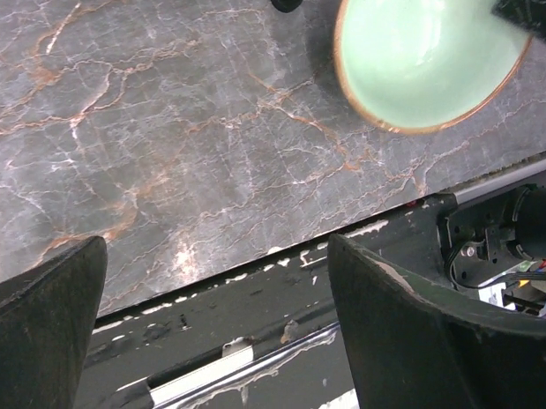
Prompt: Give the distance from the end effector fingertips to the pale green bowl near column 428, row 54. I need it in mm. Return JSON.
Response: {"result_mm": 205}

